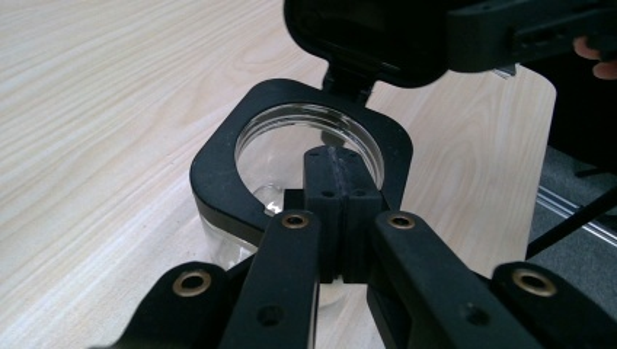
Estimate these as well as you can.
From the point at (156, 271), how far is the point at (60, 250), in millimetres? 51 mm
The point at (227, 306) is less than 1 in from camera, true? No
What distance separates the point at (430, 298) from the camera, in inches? 2.0 in
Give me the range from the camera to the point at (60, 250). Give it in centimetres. 16.3 cm
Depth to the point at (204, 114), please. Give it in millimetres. 234 mm
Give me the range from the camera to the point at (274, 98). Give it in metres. 0.121 m
